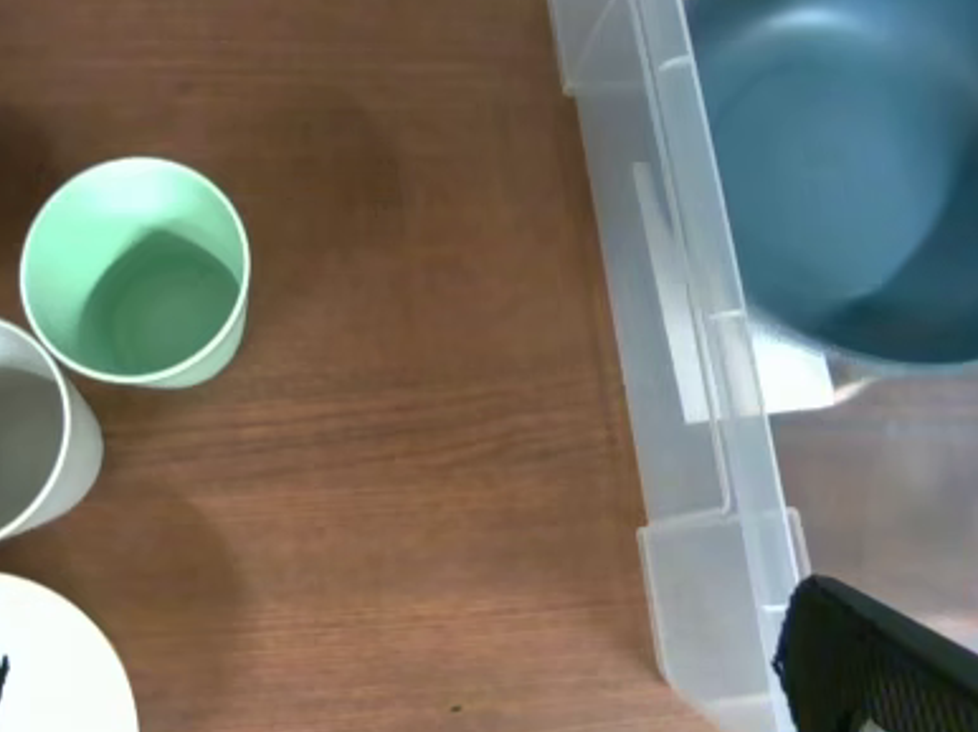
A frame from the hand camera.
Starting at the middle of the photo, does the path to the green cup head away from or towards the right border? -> away from
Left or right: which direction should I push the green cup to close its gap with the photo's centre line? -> right
